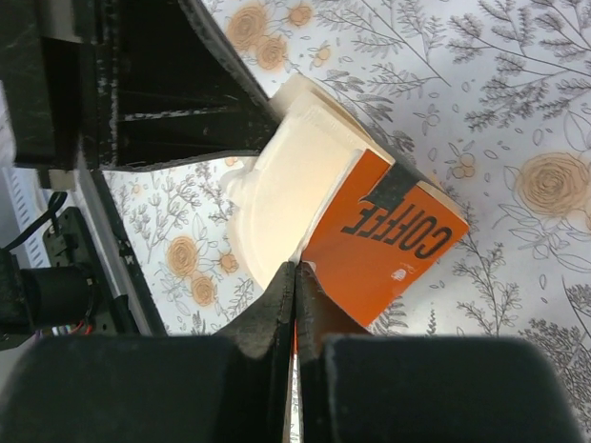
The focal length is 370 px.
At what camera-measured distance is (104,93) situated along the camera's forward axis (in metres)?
0.12

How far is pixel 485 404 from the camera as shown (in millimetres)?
30

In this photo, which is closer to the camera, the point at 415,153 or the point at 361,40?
the point at 415,153

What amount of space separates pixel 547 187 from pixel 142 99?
0.23m

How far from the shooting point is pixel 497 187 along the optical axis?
23.9cm

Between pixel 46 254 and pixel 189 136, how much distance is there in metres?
0.41

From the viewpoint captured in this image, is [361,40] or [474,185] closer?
[474,185]

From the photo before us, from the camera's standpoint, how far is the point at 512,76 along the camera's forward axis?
0.783ft

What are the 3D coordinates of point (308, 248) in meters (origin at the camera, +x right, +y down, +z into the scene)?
(0.005, 0.010, 0.146)

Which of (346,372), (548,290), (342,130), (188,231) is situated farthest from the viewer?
(188,231)

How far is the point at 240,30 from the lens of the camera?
344 mm

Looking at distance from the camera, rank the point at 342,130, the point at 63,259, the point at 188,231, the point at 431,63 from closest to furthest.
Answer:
the point at 342,130
the point at 431,63
the point at 188,231
the point at 63,259

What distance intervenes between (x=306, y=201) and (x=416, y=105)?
0.16 m

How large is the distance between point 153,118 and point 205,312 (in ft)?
0.79

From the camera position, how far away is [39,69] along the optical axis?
3.83 inches

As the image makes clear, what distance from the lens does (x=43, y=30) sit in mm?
94

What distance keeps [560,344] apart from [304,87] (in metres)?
0.21

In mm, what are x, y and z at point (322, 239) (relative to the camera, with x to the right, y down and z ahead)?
(11, 7, 148)

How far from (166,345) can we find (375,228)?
0.431 ft

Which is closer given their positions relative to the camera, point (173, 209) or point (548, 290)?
point (548, 290)

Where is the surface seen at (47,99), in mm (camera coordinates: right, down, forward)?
(-69, -34, 103)

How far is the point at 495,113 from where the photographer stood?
242 mm

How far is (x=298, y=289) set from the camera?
112 mm
